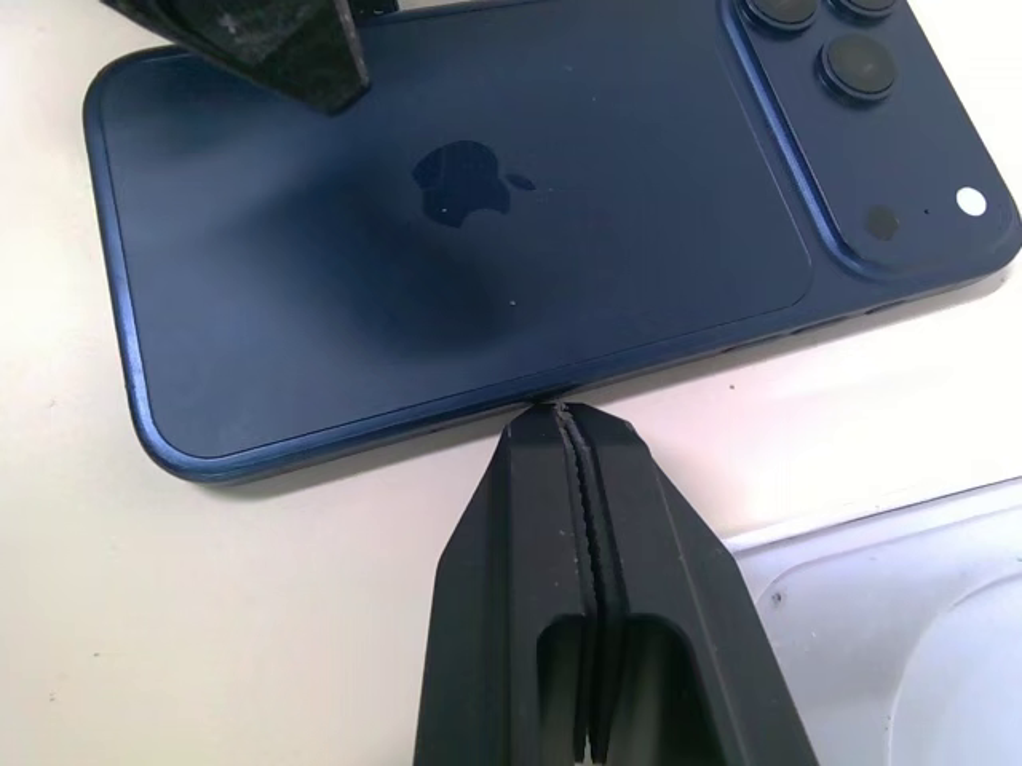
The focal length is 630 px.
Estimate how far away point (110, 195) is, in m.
0.10
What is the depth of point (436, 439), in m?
0.10
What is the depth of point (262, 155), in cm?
10.6
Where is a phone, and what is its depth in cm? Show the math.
Pixel: (569, 195)
Edges: (110, 279), (974, 131)
Size in pixels = sqrt((974 - 110)**2 + (279 - 131)**2) = 877 px
Physical size ~ 16.2 cm
Depth = focal length * physical size / size in pixels = 630 * 16.2 / 877 = 11.6 cm
